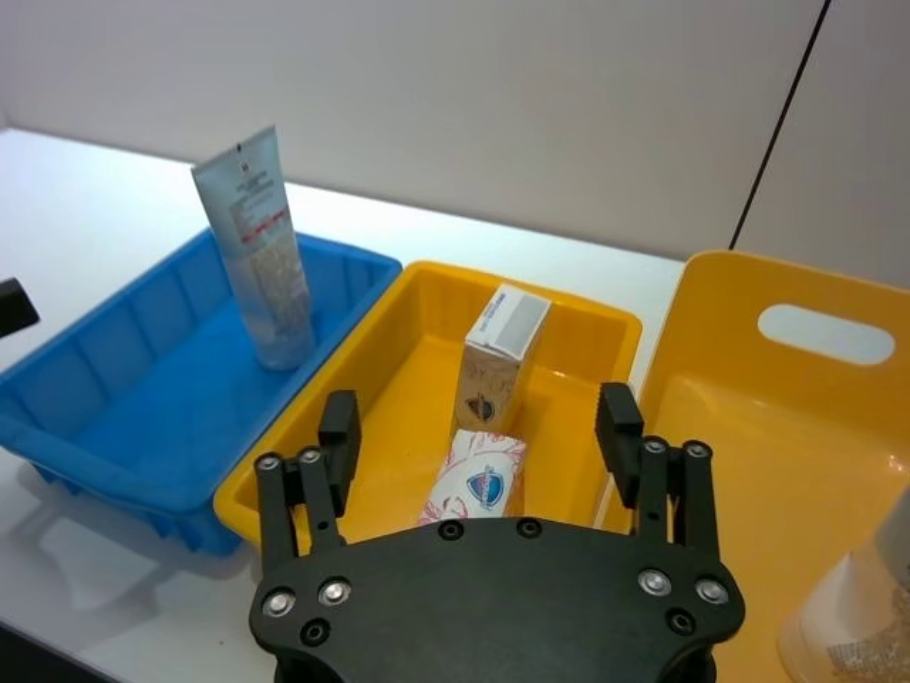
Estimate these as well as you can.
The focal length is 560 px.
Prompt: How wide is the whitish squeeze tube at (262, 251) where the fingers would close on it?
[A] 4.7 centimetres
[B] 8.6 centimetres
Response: A

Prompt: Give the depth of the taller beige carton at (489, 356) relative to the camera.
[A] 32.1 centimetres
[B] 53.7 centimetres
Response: A

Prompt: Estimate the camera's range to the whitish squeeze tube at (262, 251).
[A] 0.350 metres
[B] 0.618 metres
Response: A

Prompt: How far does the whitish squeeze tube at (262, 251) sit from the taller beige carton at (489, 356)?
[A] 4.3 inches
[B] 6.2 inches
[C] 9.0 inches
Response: B

